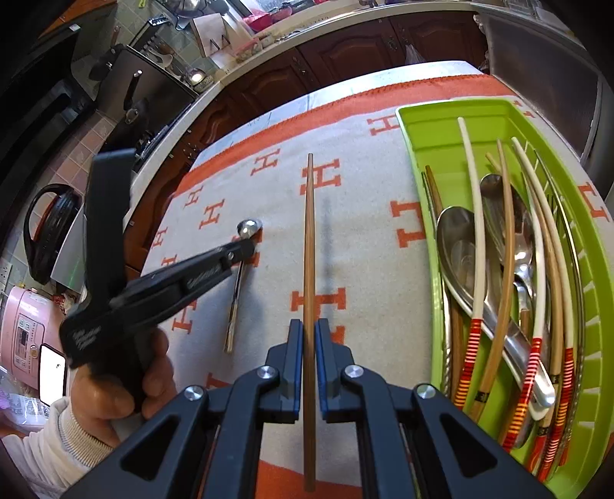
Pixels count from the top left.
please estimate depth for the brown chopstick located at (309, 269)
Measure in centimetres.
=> 14 cm
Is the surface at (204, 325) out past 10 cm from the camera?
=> Yep
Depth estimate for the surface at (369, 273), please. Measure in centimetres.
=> 16 cm
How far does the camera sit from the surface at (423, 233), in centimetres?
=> 16 cm
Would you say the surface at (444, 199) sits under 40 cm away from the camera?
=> Yep
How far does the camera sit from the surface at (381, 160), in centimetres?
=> 21 cm
